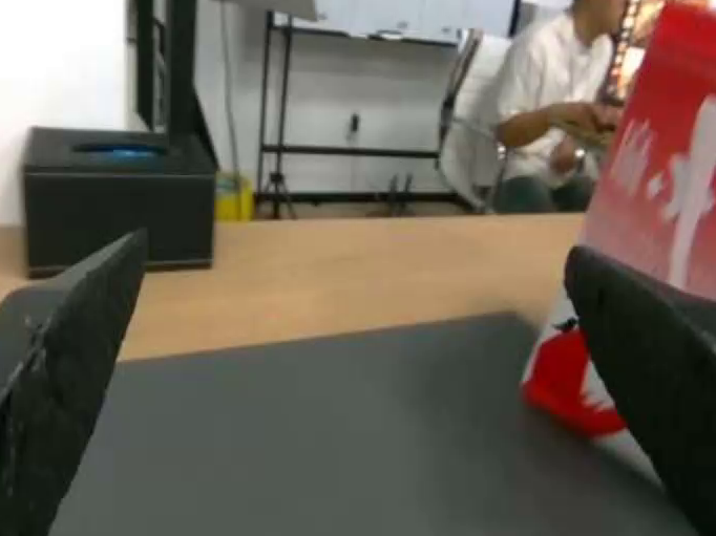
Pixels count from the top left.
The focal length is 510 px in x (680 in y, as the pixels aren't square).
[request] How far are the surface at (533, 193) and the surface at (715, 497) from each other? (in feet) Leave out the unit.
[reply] 7.2
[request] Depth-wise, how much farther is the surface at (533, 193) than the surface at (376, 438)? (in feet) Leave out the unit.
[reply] 5.7
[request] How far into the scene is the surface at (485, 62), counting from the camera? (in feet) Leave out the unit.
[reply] 7.9
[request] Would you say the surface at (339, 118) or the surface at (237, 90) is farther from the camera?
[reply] surface at (339, 118)
